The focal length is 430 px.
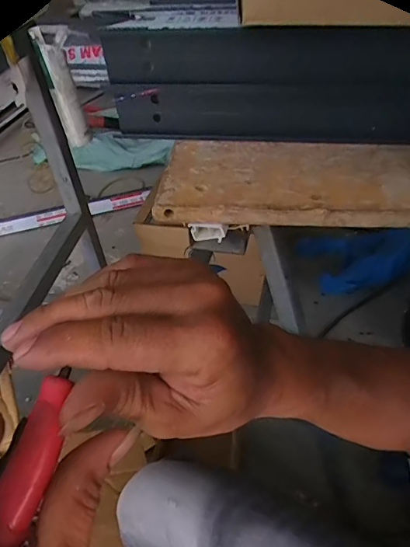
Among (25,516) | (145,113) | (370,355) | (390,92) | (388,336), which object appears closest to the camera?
(25,516)

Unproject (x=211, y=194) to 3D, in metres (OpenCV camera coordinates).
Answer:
(0.006, -0.074, 0.405)

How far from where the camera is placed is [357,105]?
0.427 meters

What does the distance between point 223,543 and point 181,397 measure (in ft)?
1.350

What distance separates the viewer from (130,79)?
0.441 m

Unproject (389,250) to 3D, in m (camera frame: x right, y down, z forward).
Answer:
(0.434, -0.054, 1.019)

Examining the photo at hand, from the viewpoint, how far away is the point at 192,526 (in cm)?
53.1

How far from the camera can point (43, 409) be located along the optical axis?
0.173 metres

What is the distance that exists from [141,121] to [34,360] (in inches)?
14.25

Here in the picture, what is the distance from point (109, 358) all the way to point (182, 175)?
285mm

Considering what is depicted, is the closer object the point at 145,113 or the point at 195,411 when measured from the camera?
the point at 195,411

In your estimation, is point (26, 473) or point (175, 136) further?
point (175, 136)

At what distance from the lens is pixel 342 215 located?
1.230ft

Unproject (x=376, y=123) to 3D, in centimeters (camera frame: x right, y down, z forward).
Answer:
(17.1, -15.0, 43.1)

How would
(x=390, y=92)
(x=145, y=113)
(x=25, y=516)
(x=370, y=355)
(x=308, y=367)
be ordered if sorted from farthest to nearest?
(x=145, y=113) > (x=390, y=92) > (x=370, y=355) > (x=308, y=367) > (x=25, y=516)

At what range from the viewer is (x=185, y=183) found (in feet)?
1.373

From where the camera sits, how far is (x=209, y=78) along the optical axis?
0.444m

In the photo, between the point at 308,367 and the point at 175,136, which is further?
the point at 175,136

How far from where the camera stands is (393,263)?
1.021 meters

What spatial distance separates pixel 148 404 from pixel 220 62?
1.182 ft

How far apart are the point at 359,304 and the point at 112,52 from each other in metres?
0.889

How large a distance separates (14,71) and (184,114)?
15.03 inches

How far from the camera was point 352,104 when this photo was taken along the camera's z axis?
42.9 centimetres
